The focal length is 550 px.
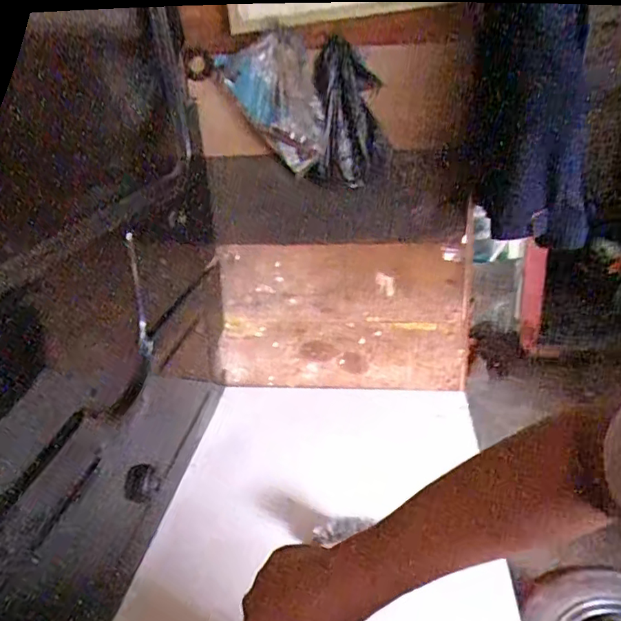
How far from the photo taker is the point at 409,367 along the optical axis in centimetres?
121.6

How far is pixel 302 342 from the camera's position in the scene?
123.6cm

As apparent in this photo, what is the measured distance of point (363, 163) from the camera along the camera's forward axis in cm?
108.7

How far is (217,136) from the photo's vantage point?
109.8 cm

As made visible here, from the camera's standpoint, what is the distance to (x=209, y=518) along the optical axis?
1108 millimetres

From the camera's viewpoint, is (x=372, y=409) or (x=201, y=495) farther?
(x=372, y=409)

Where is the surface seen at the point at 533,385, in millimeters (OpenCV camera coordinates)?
(1004, 336, 2461)

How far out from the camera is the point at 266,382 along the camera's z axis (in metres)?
1.286

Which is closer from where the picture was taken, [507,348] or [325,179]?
[325,179]

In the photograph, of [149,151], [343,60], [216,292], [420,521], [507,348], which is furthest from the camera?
[507,348]

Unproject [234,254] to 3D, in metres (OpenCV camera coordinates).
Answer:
(-0.161, -0.119, 1.160)

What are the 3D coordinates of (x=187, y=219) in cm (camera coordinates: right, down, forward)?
(-25.8, -19.0, 115.0)

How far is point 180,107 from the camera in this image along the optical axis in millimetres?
1044

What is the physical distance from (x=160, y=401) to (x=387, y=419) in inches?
21.04

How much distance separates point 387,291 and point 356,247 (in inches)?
4.78

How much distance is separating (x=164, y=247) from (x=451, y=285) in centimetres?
60.7

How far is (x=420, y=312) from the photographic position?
1154 millimetres

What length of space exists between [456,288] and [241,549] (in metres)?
0.642

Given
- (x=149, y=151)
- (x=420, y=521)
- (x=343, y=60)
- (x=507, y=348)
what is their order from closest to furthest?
(x=420, y=521), (x=343, y=60), (x=149, y=151), (x=507, y=348)

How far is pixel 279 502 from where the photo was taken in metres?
0.937

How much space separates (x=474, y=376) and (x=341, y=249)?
55.02 inches

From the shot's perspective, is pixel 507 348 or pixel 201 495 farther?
pixel 507 348

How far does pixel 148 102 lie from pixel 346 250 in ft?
1.540
